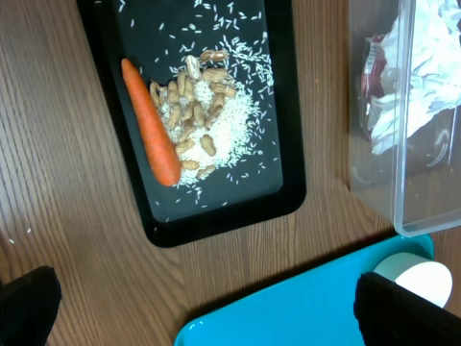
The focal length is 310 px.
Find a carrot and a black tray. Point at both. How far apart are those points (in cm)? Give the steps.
Carrot: at (163, 160), depth ~ 32.4 cm
Black tray: at (259, 198), depth ~ 39.2 cm
Offset across the image ~ 11.9 cm
Depth offset = 39.2 - 32.4 = 6.8 cm
Distance = sqrt(offset across the image**2 + depth offset**2) = sqrt(11.9**2 + 6.8**2) = 13.7 cm
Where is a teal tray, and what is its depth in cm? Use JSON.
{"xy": [298, 312], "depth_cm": 47.0}
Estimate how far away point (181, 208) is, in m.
0.374
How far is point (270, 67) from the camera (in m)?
0.340
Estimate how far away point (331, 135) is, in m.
0.387
